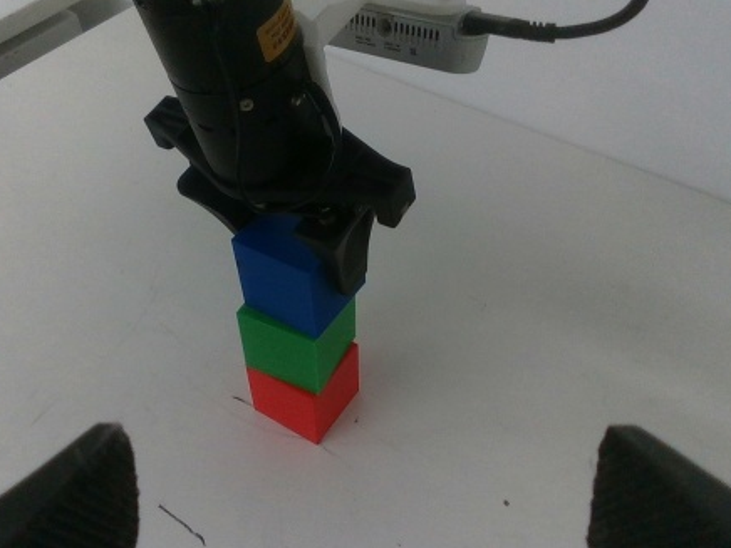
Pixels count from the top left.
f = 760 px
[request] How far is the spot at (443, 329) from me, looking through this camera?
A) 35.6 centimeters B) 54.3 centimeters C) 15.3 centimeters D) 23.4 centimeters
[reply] B)
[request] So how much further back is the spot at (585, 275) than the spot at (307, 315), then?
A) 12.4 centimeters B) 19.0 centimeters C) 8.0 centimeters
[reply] B)
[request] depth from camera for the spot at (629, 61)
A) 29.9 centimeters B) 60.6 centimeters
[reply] B)
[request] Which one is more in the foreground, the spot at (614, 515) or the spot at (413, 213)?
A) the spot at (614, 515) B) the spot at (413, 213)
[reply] A)
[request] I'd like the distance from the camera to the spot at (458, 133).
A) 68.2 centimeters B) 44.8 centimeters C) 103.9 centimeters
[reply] A)
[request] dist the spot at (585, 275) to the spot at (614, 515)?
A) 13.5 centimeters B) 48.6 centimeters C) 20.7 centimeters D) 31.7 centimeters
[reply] B)
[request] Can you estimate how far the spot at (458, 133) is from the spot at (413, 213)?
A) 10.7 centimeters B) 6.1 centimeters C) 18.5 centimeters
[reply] A)
